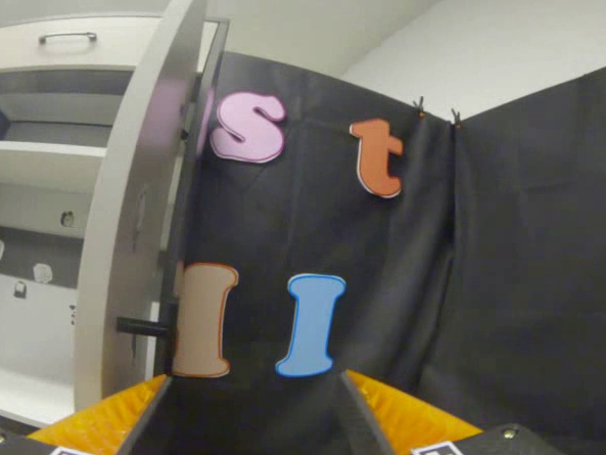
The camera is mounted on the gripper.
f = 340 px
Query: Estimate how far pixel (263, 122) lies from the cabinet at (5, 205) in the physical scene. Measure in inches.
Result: around 28.2 in
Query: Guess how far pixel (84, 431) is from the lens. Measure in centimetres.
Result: around 7.3 cm
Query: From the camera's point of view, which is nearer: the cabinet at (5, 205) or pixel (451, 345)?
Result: the cabinet at (5, 205)
